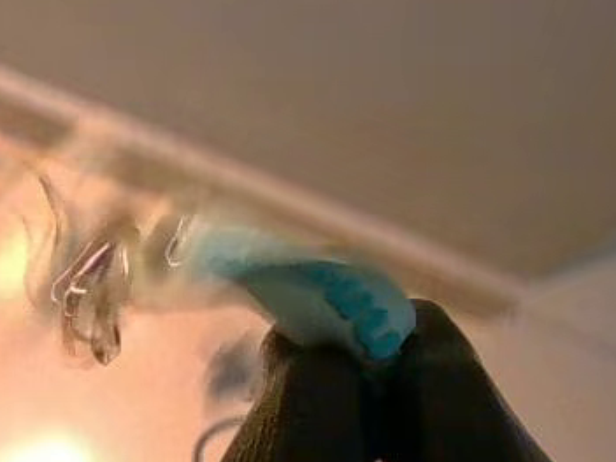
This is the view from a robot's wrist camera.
Distance, the keys at pixel (92,276) to the spot at (478,39) (centimetres)? Reply in plain English. -> Straight-line distance, the keys at pixel (92,276) to the spot at (478,39): 45.3 cm.
Between the spot at (139,16) and the spot at (383,64), what's the distance (centimetres)? Answer in a sentence. -> As the crow flies, the spot at (139,16) to the spot at (383,64) is 16.9 cm.
What is the depth value of the spot at (383,64) (centimetres)? Answer in a sentence. -> Seen from the camera, the spot at (383,64) lies at a depth of 44.4 cm.
What's the as-the-crow-flies distance from the spot at (41,273) to the spot at (283,2) (centimetres)? Answer in a sentence. -> In the real scene, the spot at (41,273) and the spot at (283,2) are separated by 40.8 cm, point to point.
Quick one: the spot at (130,403) or the spot at (139,16), which is farther out from the camera? Answer in a sentence. -> When the spot at (139,16) and the spot at (130,403) are compared by camera distance, the farther is the spot at (130,403).
What distance separates the spot at (343,206) from the spot at (130,403) (centimetres)? Answer in a sentence. -> Going straight from the spot at (343,206) to the spot at (130,403) covers 28.0 cm.
